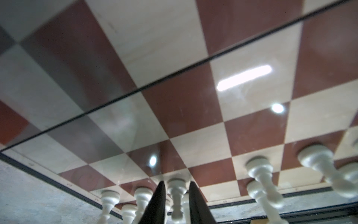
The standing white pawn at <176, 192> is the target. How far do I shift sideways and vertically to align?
0.1cm to the right, then 0.6cm down
